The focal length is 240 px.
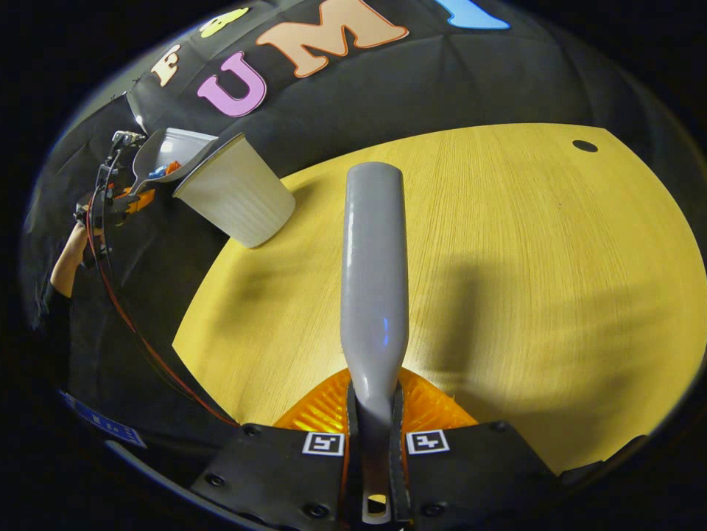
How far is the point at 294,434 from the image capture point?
0.06m

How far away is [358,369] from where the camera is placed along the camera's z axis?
0.09 metres

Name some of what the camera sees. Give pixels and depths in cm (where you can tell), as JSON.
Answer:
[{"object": "grey broom", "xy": [374, 273], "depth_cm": 9.9}, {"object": "bin", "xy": [237, 193]}, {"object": "red cable", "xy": [135, 330]}, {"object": "dustpan", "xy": [169, 151]}, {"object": "yellow desktop", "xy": [528, 295], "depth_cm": 16.1}]

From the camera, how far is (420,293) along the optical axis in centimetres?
21.5

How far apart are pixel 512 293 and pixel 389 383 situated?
0.482 ft

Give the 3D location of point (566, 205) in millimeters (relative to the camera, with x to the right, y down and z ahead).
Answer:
(227, -83, 179)

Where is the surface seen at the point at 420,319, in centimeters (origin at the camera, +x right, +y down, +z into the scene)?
(5.8, 5.3, 20.1)

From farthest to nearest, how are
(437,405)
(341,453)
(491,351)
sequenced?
(491,351) > (437,405) > (341,453)

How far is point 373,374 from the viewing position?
0.09 metres

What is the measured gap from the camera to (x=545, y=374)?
118 mm

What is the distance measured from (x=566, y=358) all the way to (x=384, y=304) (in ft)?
0.52

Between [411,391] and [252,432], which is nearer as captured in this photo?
[252,432]

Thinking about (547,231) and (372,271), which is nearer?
(372,271)

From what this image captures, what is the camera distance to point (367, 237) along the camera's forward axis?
10.4 cm

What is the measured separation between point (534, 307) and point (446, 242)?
0.373 ft

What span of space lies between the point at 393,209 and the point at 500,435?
0.11 metres

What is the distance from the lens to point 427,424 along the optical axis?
70mm

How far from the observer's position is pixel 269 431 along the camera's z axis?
5.7 cm
